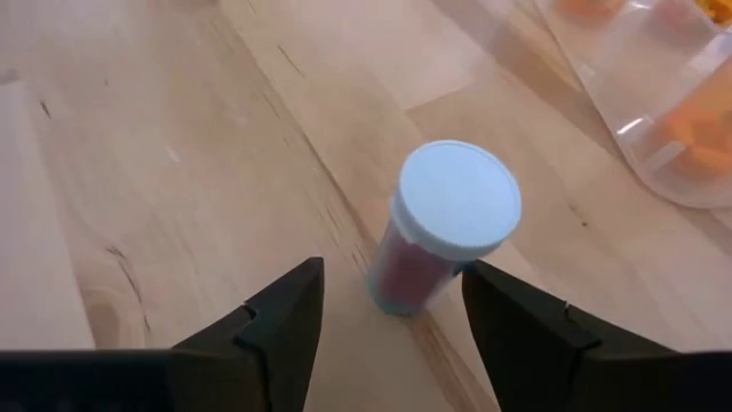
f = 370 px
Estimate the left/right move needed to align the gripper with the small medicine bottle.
Right 0.8 cm
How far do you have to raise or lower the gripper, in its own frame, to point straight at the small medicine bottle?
Up 2.9 cm
